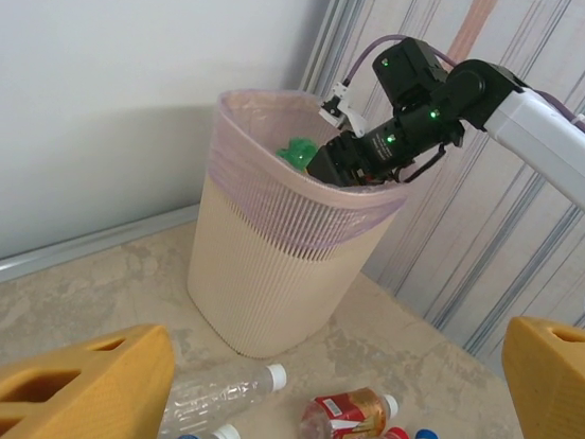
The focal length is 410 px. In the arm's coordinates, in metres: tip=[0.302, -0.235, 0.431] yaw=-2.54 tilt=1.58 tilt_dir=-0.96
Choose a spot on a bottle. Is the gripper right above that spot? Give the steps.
Bottle: pixel (336, 418)
Going straight down, the gripper lands: below the image
Gap right in the image ~ 0.130 m
Gap up in the image ~ 0.239 m
Image right, in the arm's axes = (cos(yaw), sin(yaw)) = (cos(-2.54), sin(-2.54)) = (-0.824, -0.566)
Image up, in the arm's axes = (-sin(yaw), cos(yaw)) = (0.566, -0.824)
Move = gap right * image right + gap up * image up = 0.130 * (-0.824, -0.566) + 0.239 * (0.566, -0.824) = (0.028, -0.271) m
New position = tip + move = (0.302, -0.235) + (0.028, -0.271) = (0.330, -0.506) m
Distance to move = sqrt(0.028**2 + (-0.271)**2) = 0.272 m
Lined up (within 0.02 m)? 0.272 >= 0.02, so no
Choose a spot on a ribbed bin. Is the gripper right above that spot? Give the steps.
Ribbed bin: pixel (284, 242)
Going straight down, the gripper lands: below the image
Gap right in the image ~ 0.011 m
Gap up in the image ~ 0.322 m
Image right, in the arm's axes = (cos(yaw), sin(yaw)) = (cos(-2.54), sin(-2.54)) = (-0.824, -0.566)
Image up, in the arm's axes = (-sin(yaw), cos(yaw)) = (0.566, -0.824)
Move = gap right * image right + gap up * image up = 0.011 * (-0.824, -0.566) + 0.322 * (0.566, -0.824) = (0.173, -0.272) m
New position = tip + move = (0.302, -0.235) + (0.173, -0.272) = (0.475, -0.507) m
Distance to move = sqrt(0.173**2 + (-0.272)**2) = 0.322 m
Lined up (within 0.02 m)? 0.322 >= 0.02, so no
